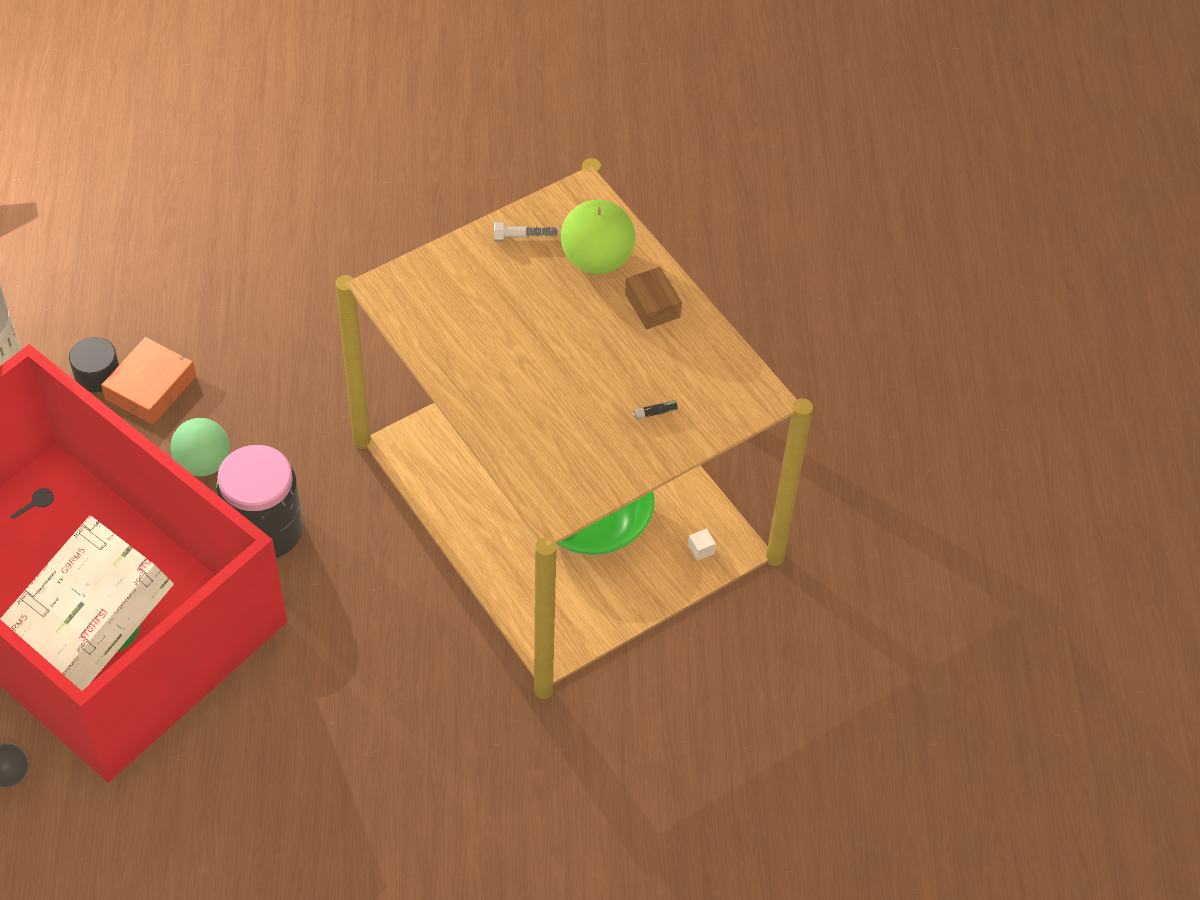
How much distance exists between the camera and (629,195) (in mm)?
2717

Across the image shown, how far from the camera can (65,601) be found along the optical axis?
7.393 ft

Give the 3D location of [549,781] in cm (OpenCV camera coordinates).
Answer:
(-5.3, 34.9, 224.7)

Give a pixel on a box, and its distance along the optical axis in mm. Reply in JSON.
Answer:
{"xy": [149, 380], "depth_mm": 2491}

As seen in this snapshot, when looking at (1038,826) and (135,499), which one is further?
(135,499)

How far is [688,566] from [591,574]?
0.360 feet

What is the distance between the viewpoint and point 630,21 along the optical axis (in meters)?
2.895

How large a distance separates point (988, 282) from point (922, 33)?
43.6 centimetres

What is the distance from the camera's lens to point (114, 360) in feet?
8.197

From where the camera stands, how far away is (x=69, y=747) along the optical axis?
2250 mm

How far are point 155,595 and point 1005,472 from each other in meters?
0.979

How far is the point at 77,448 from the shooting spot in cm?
242.4

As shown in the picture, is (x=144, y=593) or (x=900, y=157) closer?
(x=144, y=593)

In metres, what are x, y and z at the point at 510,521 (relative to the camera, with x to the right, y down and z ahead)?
(-0.102, 0.081, 2.424)

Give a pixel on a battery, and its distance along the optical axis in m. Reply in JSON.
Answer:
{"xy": [655, 409], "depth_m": 2.153}

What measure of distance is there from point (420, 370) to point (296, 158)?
657 millimetres

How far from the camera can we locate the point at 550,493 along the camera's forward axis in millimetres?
2103

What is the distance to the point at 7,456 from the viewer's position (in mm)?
2409

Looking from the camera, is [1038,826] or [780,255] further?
[780,255]
